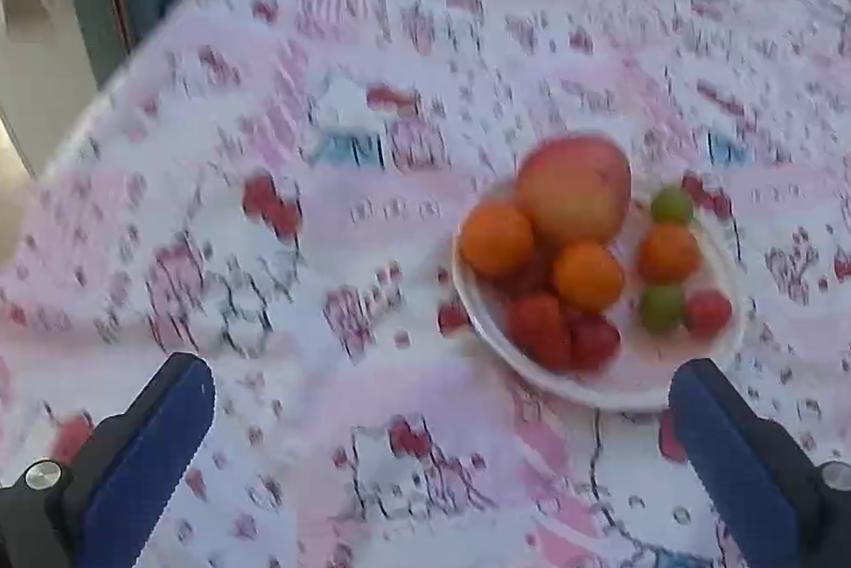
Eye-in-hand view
Input: Please check if the apple at pixel [575, 183]'s width goes beyond 10cm. (yes/no)
Output: no
Input: Could a parallel gripper set to 9cm close around the orange at pixel [589, 281]? (yes/no)
Output: yes
Input: Depth-wise, the pink cartoon sheet at pixel [390, 526] or the apple at pixel [575, 183]: which comes first?
Output: The pink cartoon sheet, it seems.
Input: Along the viewing direction, how far away is the plate at pixel [633, 384]? Roughly is fine.
Output: It's roughly 29cm from the lens.
